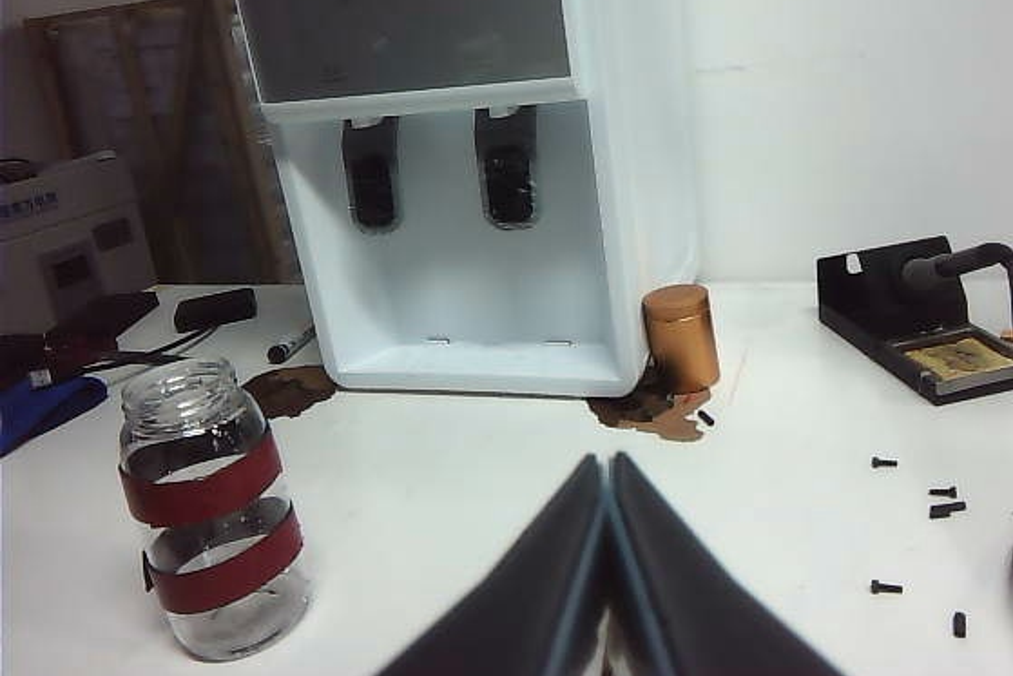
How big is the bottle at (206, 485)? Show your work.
True span ≈ 13.6 cm
Endpoints: (179, 364), (244, 655)
Span in pixels = √((244 - 179)² + (655 - 364)²) = 298 px
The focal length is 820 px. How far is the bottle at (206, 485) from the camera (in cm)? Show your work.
Depth = focal length × true span / span in pixels = 820 × 13.6 / 298 = 37.4 cm
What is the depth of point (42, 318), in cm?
184.2
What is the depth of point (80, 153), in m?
2.36
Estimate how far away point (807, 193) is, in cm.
74.2
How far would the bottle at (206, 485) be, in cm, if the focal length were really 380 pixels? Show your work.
Depth = focal length × true span / span in pixels = 380 × 13.6 / 298 = 17.3 cm
